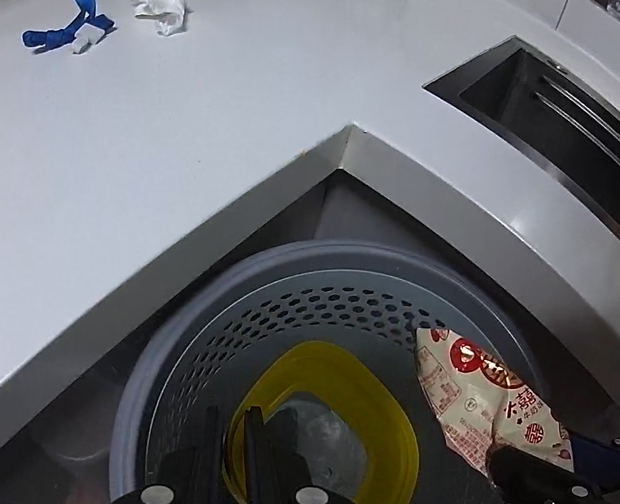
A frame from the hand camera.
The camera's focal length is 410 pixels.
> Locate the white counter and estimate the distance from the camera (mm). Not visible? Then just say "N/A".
column 35, row 173, 164 millimetres
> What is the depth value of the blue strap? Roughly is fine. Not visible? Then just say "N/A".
255 millimetres
